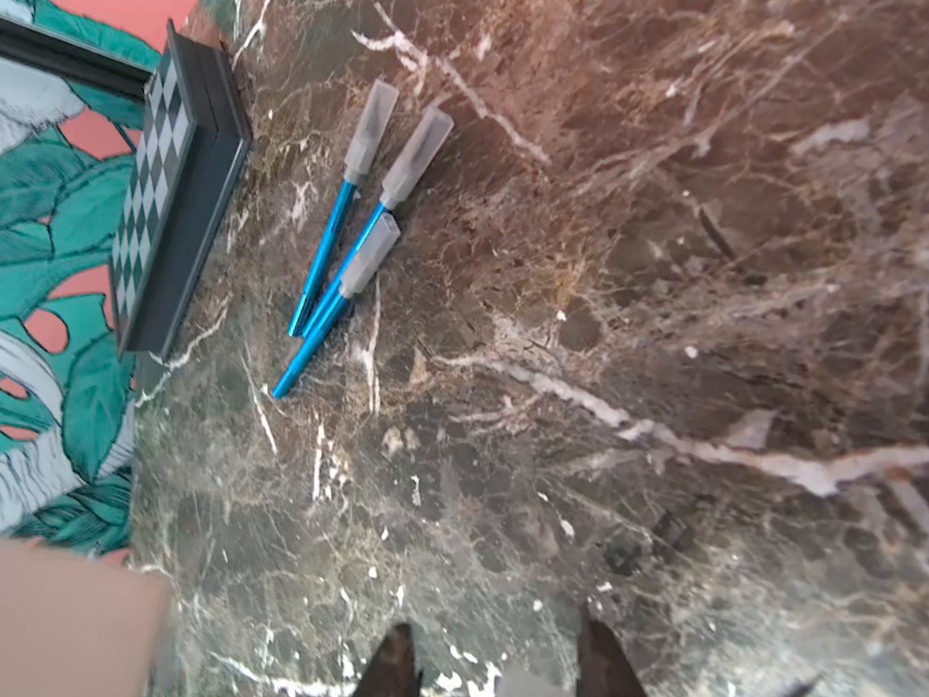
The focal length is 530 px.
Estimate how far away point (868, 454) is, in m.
0.117
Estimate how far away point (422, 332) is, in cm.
23.2
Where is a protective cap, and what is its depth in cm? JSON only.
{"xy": [433, 129], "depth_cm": 22.2}
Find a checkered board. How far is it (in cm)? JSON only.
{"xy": [197, 136], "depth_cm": 36.6}
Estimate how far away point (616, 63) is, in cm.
16.9
